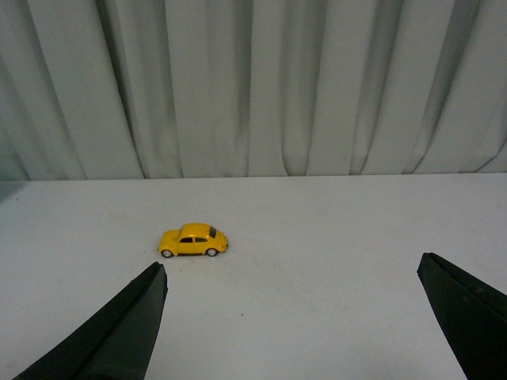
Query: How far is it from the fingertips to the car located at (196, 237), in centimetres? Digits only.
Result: 35.6
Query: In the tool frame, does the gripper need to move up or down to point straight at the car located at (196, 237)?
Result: down
